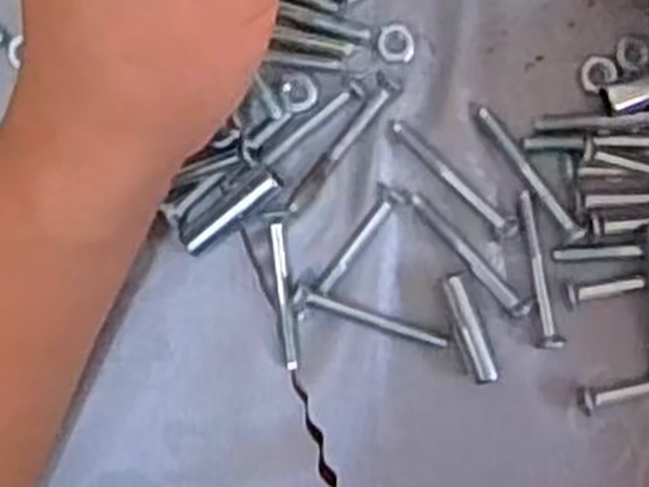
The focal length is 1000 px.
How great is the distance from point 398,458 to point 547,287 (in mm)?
81

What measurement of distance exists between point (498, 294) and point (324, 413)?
0.07 m

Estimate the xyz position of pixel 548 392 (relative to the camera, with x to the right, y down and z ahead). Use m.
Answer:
(0.080, 0.053, 0.351)

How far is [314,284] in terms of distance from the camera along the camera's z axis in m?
0.35

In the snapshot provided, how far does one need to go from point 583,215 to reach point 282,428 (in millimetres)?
128

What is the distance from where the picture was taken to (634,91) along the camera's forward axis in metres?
0.33

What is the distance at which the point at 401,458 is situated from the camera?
35.5 centimetres

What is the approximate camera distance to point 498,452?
0.35 meters

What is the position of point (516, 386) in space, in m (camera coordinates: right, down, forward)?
(0.069, 0.051, 0.352)

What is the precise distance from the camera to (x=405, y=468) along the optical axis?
1.164 feet

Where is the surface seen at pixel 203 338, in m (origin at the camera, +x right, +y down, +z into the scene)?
(-0.042, 0.033, 0.353)

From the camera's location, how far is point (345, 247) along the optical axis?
13.72 inches

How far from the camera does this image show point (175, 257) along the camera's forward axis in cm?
35.3

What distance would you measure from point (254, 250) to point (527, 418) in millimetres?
114

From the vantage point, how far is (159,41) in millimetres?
253

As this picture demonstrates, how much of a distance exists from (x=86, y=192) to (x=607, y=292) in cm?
18.2

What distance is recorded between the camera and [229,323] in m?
0.35

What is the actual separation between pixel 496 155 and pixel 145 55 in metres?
0.14
